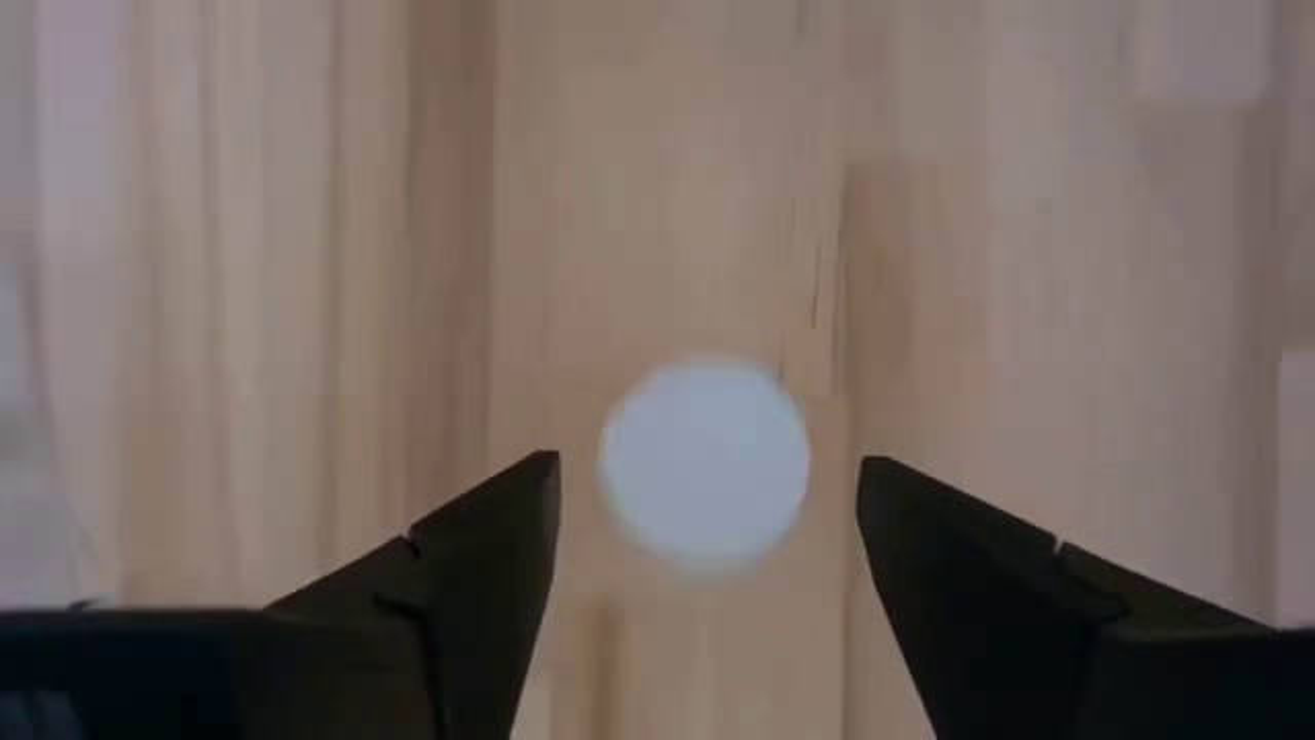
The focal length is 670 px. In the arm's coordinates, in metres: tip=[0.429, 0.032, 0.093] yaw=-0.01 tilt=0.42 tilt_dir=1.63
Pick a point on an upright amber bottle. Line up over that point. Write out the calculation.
Upright amber bottle: at (705, 461)
Spot straight below the gripper: (716, 477)
Offset right in the image ≈ -0.002 m
Offset up in the image ≈ 0.003 m
Image right, in the arm's axes = (cos(yaw), sin(yaw)) = (cos(-0.01), sin(-0.01)) = (1.000, -0.010)
Image up, in the arm's axes = (-sin(yaw), cos(yaw)) = (0.010, 1.000)
Move = offset right · image right + offset up · image up = -0.002 · (1.000, -0.010) + 0.003 · (0.010, 1.000) = (-0.002, 0.003) m
Goal = tip + move = (0.429, 0.032) + (-0.002, 0.003) = (0.427, 0.035) m
Length of the move = √((-0.002)² + 0.003²) = 0.004 m
Lined up already (within 0.02 m)? 0.004 < 0.02, so yes
